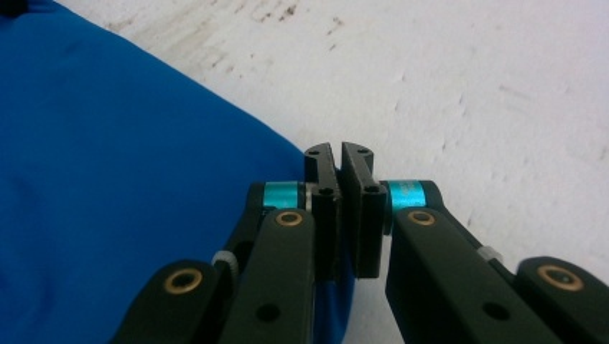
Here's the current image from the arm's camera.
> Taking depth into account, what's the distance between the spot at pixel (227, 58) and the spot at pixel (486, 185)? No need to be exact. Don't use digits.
fourteen centimetres
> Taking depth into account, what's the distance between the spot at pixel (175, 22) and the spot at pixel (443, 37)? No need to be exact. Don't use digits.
sixteen centimetres
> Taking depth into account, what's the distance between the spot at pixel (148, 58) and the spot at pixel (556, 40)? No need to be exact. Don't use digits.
twenty-one centimetres
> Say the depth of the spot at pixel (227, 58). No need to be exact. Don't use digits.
seventeen centimetres
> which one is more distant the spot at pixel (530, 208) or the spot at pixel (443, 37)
the spot at pixel (443, 37)
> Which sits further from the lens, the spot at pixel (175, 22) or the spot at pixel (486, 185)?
the spot at pixel (175, 22)
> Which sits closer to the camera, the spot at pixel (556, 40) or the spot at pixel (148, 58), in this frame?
the spot at pixel (556, 40)
